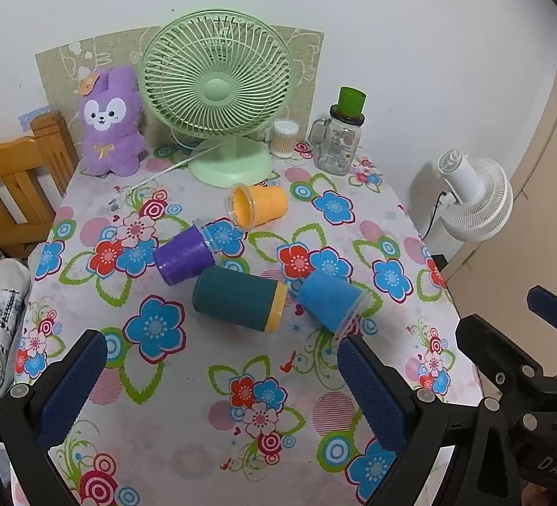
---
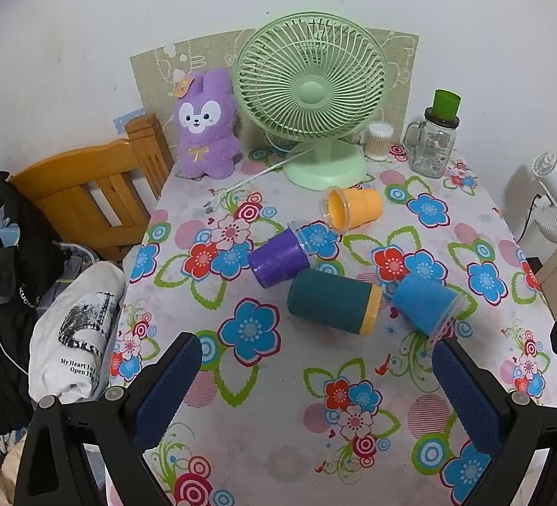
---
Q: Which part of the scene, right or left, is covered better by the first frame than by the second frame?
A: right
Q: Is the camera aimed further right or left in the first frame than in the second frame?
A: right
